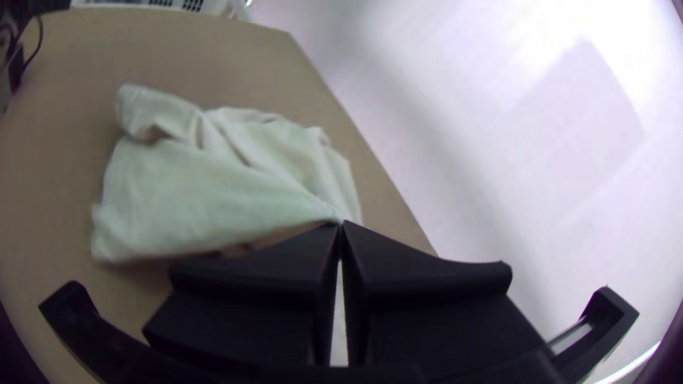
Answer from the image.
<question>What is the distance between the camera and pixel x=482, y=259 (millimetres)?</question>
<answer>around 433 millimetres</answer>
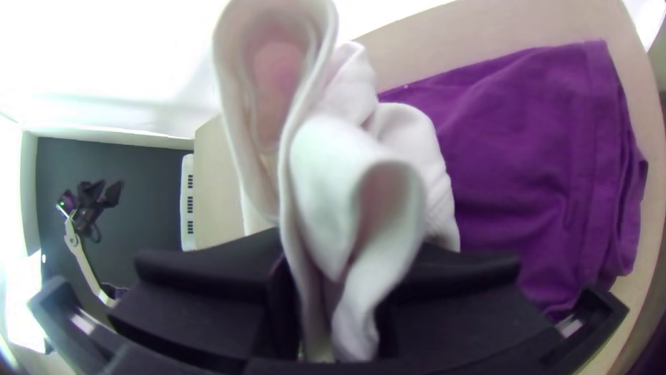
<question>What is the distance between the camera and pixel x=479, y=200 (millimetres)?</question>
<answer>around 135 millimetres</answer>
